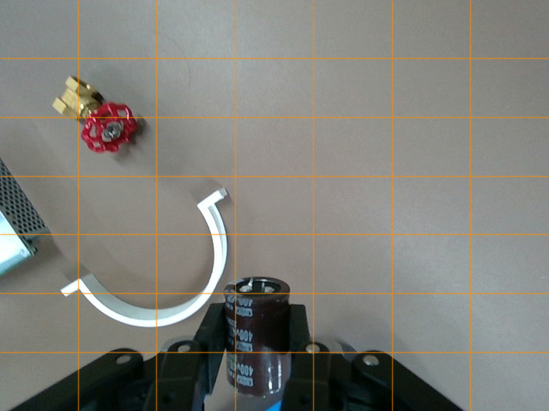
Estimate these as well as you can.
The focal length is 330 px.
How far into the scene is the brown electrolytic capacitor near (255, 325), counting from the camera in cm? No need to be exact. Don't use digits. Fourteen centimetres.
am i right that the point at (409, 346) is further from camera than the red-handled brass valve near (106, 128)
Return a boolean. True
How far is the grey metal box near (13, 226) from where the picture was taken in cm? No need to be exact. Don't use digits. Thirty-two centimetres.
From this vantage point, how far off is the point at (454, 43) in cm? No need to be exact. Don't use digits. Thirty centimetres.
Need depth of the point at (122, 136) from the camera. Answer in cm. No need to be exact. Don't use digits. Thirty-two centimetres.
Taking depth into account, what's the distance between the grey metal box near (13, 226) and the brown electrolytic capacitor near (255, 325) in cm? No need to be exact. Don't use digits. Thirty-one centimetres.
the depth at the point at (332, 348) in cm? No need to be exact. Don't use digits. Thirty-five centimetres.
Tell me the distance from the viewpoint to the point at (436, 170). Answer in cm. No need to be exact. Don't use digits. Thirty-two centimetres.
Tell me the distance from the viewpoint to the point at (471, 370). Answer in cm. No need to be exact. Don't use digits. Thirty-six centimetres.
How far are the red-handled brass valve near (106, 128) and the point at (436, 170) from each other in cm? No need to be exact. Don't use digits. Thirty-one centimetres.
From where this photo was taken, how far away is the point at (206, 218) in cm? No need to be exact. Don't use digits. Thirty-two centimetres.
